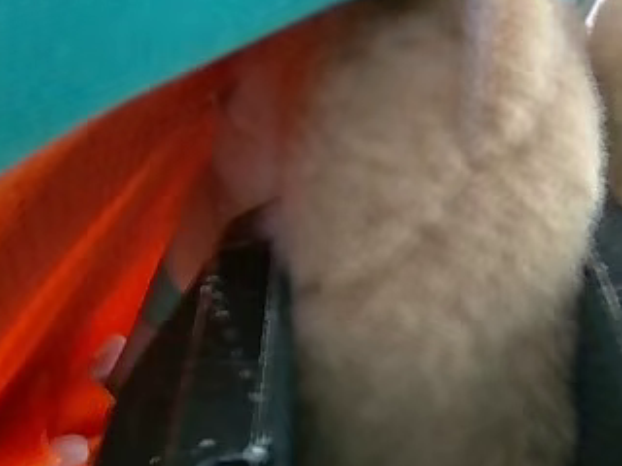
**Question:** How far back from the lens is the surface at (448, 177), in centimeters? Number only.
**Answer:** 7

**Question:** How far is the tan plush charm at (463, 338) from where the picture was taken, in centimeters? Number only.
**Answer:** 7

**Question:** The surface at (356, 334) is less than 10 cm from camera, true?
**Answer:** yes

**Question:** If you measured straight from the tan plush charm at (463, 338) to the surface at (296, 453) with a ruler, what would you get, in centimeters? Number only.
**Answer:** 2

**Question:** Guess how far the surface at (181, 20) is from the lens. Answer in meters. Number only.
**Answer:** 0.07

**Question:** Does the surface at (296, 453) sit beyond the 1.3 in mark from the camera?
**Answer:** yes

